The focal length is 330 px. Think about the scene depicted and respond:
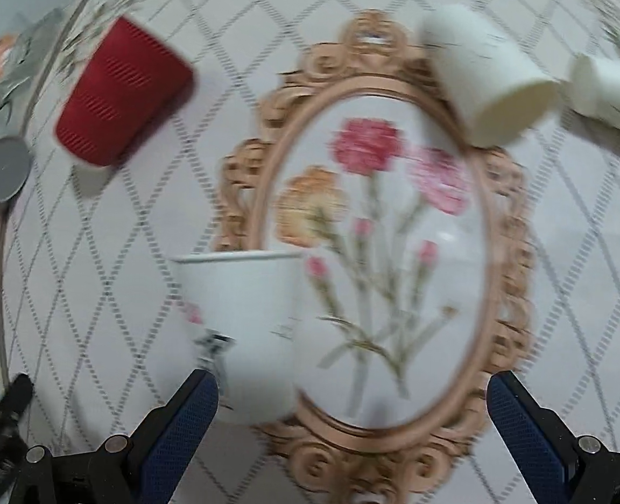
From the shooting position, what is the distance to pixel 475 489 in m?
0.174

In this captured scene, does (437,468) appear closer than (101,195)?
Yes

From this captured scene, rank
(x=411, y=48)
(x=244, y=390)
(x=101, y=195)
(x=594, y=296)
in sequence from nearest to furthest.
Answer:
(x=244, y=390) < (x=594, y=296) < (x=411, y=48) < (x=101, y=195)

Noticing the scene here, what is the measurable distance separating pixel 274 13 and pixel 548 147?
0.846ft

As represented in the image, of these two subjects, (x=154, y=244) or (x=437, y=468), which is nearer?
(x=437, y=468)

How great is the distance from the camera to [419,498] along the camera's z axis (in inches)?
7.06

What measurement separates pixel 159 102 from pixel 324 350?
221mm

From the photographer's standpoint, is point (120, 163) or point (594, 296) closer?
point (594, 296)

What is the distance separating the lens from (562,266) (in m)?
0.185

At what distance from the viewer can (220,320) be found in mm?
147

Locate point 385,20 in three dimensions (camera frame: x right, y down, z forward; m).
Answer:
(0.056, -0.199, 0.226)

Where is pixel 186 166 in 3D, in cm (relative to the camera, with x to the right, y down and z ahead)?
(-9.4, -6.5, 23.3)

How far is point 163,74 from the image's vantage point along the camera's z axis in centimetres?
19.7

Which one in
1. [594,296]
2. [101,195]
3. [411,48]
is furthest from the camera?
[101,195]

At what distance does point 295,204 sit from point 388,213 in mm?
61

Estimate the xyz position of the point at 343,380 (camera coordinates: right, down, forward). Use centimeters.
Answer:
(2.0, 8.1, 19.9)

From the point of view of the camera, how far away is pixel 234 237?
22.0 cm

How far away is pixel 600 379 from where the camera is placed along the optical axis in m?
0.167

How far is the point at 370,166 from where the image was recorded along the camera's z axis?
0.697 feet

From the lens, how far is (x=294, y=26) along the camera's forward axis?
23.7 centimetres

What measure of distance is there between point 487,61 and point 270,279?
17.0 cm

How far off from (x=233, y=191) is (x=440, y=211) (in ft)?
0.458

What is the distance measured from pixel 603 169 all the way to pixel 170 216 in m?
0.345
